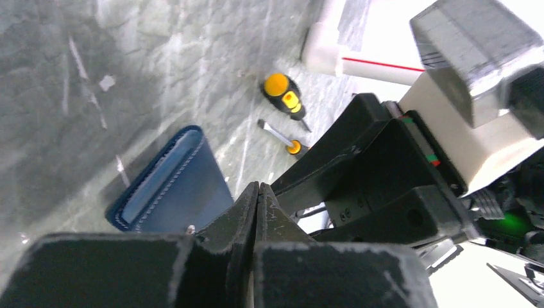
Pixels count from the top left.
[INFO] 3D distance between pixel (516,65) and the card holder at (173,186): 16.6 centimeters
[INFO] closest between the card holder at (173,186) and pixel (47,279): Pixel (47,279)
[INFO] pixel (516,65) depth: 8.5 centimeters
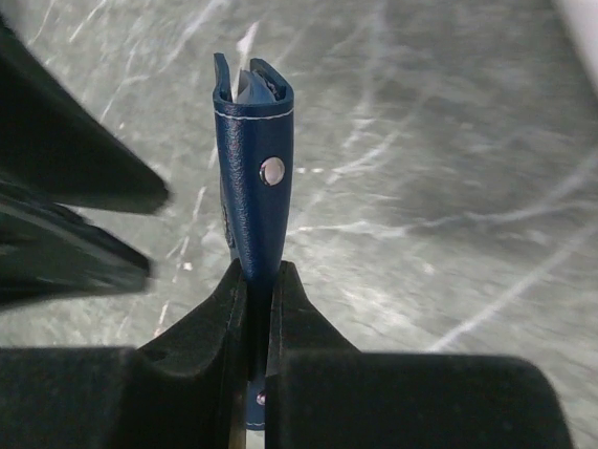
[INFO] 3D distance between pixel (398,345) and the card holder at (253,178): 18.3 centimeters
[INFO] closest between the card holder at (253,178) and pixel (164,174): The card holder at (253,178)
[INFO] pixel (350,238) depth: 26.5 centimeters
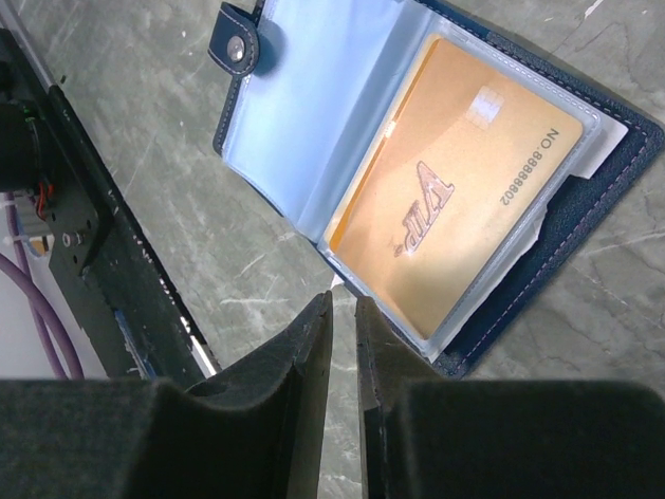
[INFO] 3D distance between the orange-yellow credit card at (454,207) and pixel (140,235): 22.3 centimeters
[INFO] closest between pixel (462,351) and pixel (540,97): Pixel (540,97)
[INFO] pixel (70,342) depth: 38.2 centimeters
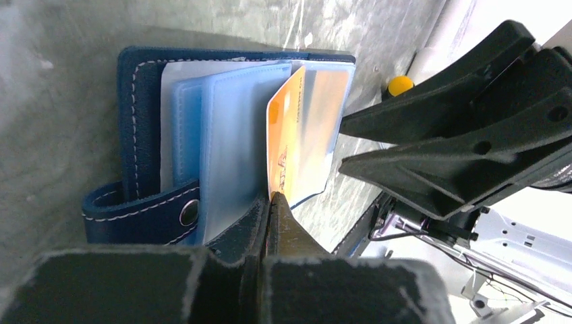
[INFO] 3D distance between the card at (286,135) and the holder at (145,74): 7.8 centimeters
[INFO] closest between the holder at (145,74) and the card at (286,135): The holder
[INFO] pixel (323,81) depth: 16.9 centimeters
